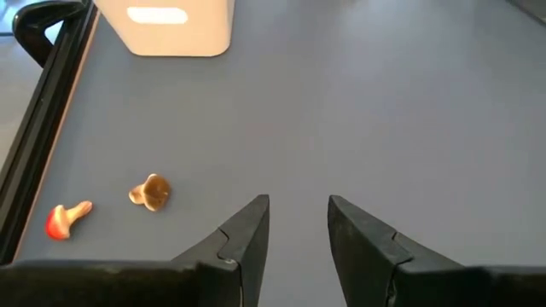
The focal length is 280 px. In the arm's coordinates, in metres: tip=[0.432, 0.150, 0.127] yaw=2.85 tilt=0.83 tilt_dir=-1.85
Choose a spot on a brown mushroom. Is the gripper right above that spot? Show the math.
Brown mushroom: at (151, 192)
Going straight down, the gripper lands at: (291, 255)
Gap right in the image ≈ -0.119 m
Gap up in the image ≈ 0.049 m
Image right, in the arm's axes = (cos(yaw), sin(yaw)) = (cos(2.85), sin(2.85)) = (-0.958, 0.287)
Image up, in the arm's axes = (-sin(yaw), cos(yaw)) = (-0.287, -0.958)
Move = gap right × image right + gap up × image up = -0.119 × (-0.958, 0.287) + 0.049 × (-0.287, -0.958) = (0.100, -0.081) m
Goal = tip + move = (0.432, 0.150) + (0.100, -0.081) = (0.532, 0.069) m
Length of the move = √(0.100² + (-0.081)²) = 0.129 m
Lined up (within 0.02 m)? 0.129 ≥ 0.02, so no
